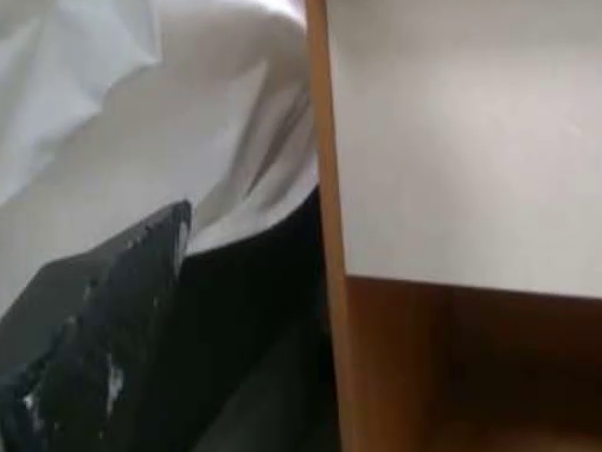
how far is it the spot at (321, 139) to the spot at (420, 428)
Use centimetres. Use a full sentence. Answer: In the real scene, the spot at (321, 139) and the spot at (420, 428) are separated by 27.6 cm, point to point.
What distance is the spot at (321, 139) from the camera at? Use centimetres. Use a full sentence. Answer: From where the picture was taken, the spot at (321, 139) is about 34.1 cm away.
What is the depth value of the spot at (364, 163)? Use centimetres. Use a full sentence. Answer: The range from the camera to the spot at (364, 163) is 33.1 cm.
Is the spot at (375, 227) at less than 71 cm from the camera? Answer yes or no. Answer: yes
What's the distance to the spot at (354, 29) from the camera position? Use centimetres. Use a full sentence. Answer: The estimated depth of the spot at (354, 29) from the camera is 31.2 cm.
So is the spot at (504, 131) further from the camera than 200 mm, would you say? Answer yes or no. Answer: yes
